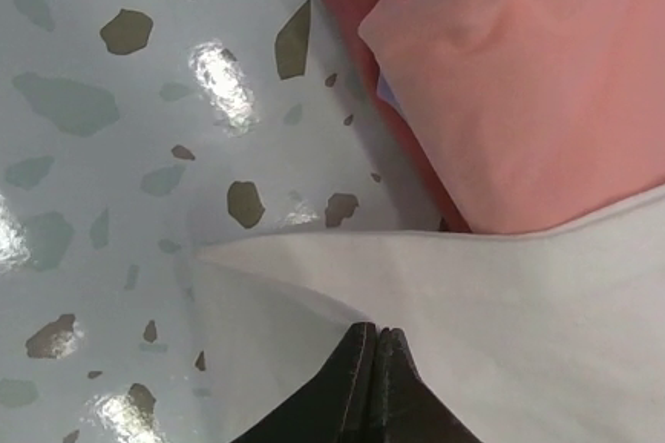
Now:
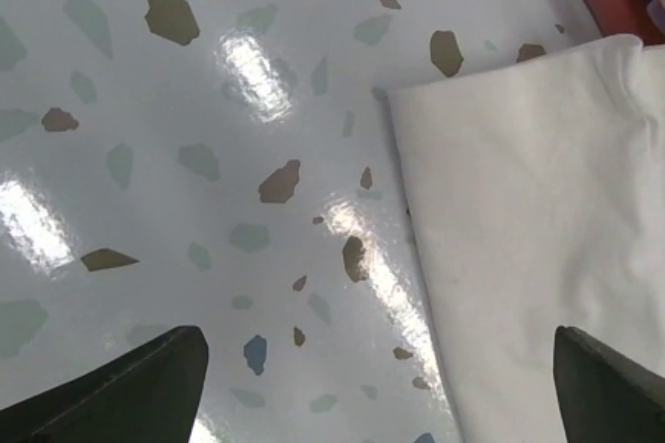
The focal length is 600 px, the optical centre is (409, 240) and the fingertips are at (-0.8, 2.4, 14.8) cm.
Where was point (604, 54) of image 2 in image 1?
[378, 238]
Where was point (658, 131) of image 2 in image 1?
[441, 315]
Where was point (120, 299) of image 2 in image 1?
out of view
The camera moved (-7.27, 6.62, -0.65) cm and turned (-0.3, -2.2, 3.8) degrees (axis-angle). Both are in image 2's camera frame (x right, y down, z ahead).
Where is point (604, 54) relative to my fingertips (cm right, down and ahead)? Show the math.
Match in image 1: (378, 238)
Lens distortion: small
With the camera's turn undone = (378, 238) rotated by (0.3, 2.2, -3.8) degrees = (401, 236)
Disparity in x = 401 - 604 = -203 px
Pixels from centre = 401 - 409 = -8 px
Depth = (focal length * move right - pixels from centre * move ahead) / disparity = (600 * (-7.27) - (-8) * (-0.65)) / (-203) = (-4362 - 5.2) / (-203) = -4367.2 / (-203) = 21.5 cm
Right of the camera = (x - centre x) * depth / focal length = (604 - 409) * 21.5 / 600 = 7.0 cm
Down from the camera = (y - centre y) * depth / focal length = (54 - 240) * 21.5 / 600 = -6.7 cm
Offset = (right, down, depth) - fingertips = (7.0, -6.7, 21.5) - (-0.8, 2.4, 14.8) = (7.8, -9.1, 6.7) cm
Between the fingers? no
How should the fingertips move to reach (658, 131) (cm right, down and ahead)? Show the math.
Match in image 1: (441, 315)
Lens distortion: small
With the camera's turn undone = (441, 315) rotated by (0.3, 2.2, -3.8) degrees = (469, 309)
Disparity in x = 469 - 658 = -189 px
Pixels from centre = 469 - 409 = 60 px
Depth = (focal length * move right - pixels from centre * move ahead) / disparity = (600 * (-7.27) - 60 * (-0.65)) / (-189) = (-4362 - (-39)) / (-189) = -4323 / (-189) = 22.9 cm
Right of the camera = (x - centre x) * depth / focal length = (658 - 409) * 22.9 / 600 = 9.5 cm
Down from the camera = (y - centre y) * depth / focal length = (131 - 240) * 22.9 / 600 = -4.2 cm
Offset = (right, down, depth) - fingertips = (9.5, -4.2, 22.9) - (-0.8, 2.4, 14.8) = (10.3, -6.6, 8.1) cm
Between the fingers? no
